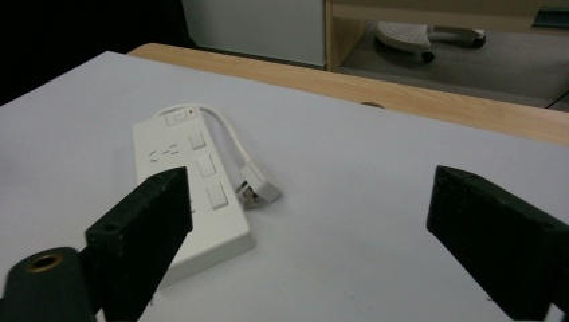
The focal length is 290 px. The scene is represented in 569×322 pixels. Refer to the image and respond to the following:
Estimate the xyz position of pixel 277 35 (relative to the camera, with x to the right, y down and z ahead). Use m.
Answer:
(-0.036, -0.656, 1.525)

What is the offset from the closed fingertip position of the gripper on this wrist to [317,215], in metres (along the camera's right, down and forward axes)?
(0.022, 0.044, 0.156)

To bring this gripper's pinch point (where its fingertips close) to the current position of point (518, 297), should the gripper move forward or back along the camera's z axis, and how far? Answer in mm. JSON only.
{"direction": "back", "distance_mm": 45}

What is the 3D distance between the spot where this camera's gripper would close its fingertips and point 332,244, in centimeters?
15.2

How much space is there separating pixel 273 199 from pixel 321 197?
0.153 ft

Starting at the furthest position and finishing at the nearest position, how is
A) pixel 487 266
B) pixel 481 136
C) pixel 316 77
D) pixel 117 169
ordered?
pixel 316 77 > pixel 117 169 > pixel 481 136 > pixel 487 266

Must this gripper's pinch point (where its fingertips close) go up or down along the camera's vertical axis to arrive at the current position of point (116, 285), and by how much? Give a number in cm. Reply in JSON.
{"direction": "down", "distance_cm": 2.0}

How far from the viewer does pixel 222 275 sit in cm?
23.7

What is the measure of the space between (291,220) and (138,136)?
212 millimetres

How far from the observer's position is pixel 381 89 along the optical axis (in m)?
0.438

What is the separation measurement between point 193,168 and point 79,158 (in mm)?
182

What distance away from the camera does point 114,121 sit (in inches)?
16.44

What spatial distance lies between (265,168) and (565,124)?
35.8 cm

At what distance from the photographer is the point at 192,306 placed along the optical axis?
222mm

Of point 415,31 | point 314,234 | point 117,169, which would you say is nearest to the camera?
point 314,234

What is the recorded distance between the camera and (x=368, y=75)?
1.542 metres

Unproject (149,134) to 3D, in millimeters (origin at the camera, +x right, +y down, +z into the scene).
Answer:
(-158, -31, 343)

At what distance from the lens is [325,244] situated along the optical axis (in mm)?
247

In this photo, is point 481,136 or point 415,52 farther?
point 415,52

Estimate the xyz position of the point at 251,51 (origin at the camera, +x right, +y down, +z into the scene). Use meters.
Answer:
(-0.184, -0.619, 1.653)

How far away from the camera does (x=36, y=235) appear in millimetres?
288

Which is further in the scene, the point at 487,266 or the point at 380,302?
the point at 380,302

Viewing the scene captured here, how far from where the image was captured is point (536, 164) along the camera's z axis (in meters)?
0.282

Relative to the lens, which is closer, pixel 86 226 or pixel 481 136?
pixel 86 226

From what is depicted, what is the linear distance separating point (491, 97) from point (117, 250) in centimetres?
160.5

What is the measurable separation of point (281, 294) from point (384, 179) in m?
0.148

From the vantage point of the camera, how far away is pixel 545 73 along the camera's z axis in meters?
1.395
